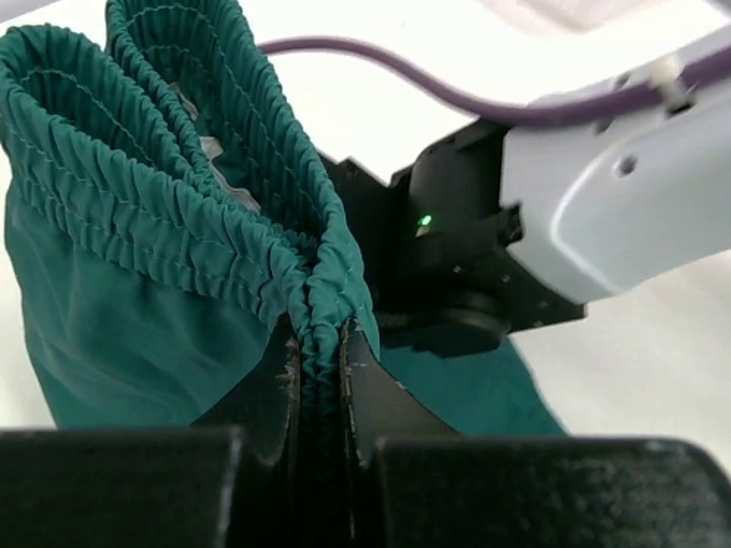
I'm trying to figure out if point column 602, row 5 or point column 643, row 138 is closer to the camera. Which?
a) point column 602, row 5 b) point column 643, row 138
b)
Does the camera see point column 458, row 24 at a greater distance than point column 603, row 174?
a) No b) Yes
b)
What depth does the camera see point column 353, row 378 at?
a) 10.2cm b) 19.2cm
a)
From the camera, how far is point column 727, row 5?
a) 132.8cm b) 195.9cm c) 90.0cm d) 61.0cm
d)
